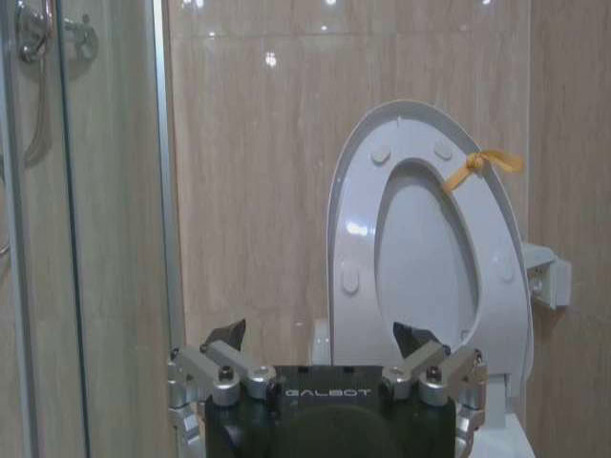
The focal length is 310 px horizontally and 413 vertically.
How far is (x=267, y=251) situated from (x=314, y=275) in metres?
0.147

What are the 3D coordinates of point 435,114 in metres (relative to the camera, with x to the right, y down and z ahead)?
(0.268, -0.188, 0.653)

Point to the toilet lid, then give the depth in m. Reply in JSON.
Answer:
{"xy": [360, 249], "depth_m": 0.590}

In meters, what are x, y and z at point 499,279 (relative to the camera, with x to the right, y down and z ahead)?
(0.358, 0.063, 0.579)

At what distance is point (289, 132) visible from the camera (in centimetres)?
89.7

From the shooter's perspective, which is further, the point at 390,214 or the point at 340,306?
the point at 390,214

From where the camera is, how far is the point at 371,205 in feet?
1.993

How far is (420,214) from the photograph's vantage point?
64.9 cm

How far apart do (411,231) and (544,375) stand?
632mm

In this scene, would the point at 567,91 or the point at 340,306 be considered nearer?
the point at 340,306

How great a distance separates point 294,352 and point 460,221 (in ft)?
1.787

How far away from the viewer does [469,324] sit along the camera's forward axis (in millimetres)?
615

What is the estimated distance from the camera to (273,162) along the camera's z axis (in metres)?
0.899

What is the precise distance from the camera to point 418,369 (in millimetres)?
146

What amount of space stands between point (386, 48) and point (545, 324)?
2.492 ft

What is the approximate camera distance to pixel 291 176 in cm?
90.3

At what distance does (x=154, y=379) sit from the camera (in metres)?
0.847

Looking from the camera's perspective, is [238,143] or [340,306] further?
[238,143]
